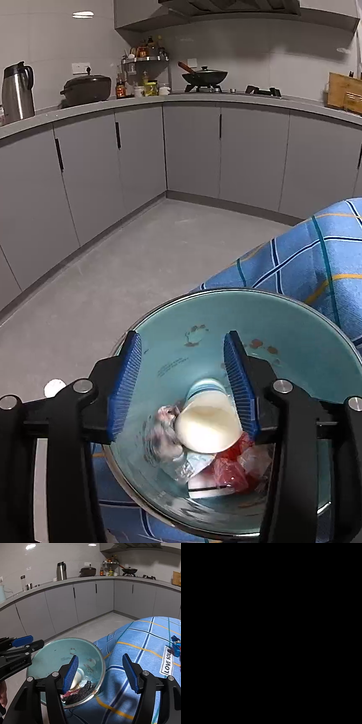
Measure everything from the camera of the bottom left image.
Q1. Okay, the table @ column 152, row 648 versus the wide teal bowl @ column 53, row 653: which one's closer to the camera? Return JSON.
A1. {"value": "table"}

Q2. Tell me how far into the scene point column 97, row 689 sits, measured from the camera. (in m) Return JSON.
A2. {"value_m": 0.15}

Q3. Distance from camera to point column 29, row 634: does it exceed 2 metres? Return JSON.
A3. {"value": false}

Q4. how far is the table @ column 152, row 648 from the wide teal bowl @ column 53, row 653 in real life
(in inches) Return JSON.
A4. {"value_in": 12}

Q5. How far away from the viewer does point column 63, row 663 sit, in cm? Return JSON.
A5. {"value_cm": 34}

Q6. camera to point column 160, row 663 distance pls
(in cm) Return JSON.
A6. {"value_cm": 16}

